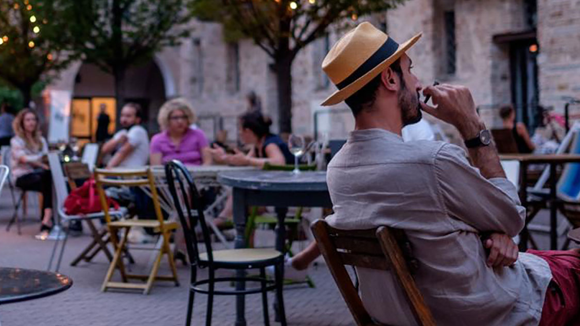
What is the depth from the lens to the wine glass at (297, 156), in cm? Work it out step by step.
Opposite edges: (296, 135), (297, 174)
True size across the view ≈ 30.8 cm
Size in the image = √((297 - 296)² + (174 - 135)²) = 39 px
Focal length ≈ 960 px
Depth = focal length · true size / size in the image = 960 · 30.8 / 39 = 758.2 cm
